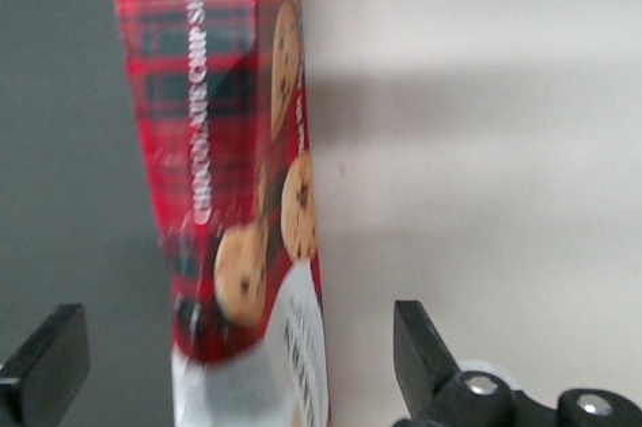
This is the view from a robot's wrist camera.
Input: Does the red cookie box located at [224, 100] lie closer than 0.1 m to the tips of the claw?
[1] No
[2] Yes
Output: [2]
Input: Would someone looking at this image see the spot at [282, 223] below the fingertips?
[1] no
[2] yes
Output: [1]
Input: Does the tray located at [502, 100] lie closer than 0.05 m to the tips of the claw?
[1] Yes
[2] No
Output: [2]
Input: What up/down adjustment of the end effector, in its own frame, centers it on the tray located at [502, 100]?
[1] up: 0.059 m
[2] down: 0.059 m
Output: [1]
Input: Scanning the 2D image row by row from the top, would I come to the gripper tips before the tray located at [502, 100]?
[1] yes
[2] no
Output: [2]
